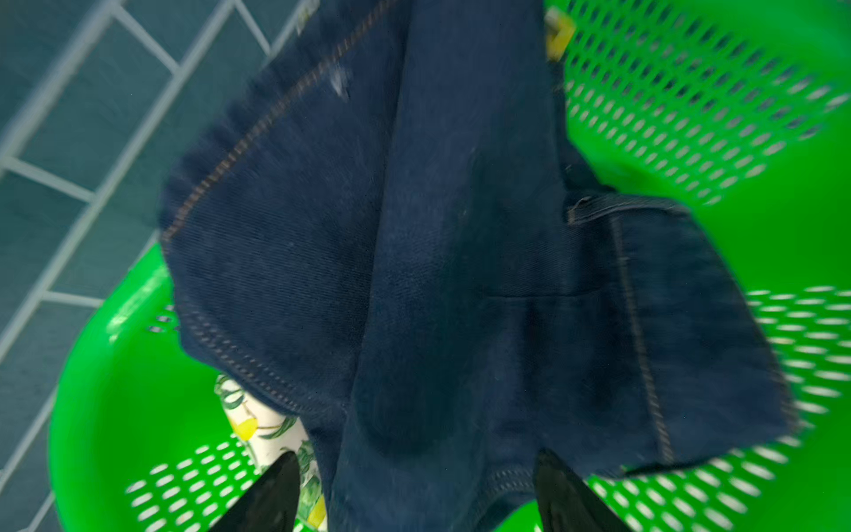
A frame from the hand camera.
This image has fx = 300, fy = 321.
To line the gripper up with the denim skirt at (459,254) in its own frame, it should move 1.9cm to the right and 4.7cm up.
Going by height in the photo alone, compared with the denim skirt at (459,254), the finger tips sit lower.
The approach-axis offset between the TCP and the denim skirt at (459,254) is 4.8cm.
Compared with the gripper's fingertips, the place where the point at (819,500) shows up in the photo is lower.
